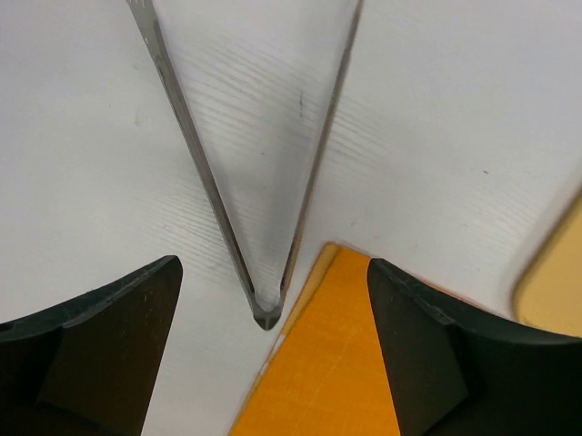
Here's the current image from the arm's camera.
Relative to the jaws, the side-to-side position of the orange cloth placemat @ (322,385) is 3 centimeters to the right.
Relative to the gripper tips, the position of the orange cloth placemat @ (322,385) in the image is lower.
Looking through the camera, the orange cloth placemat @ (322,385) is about 29 centimeters away.
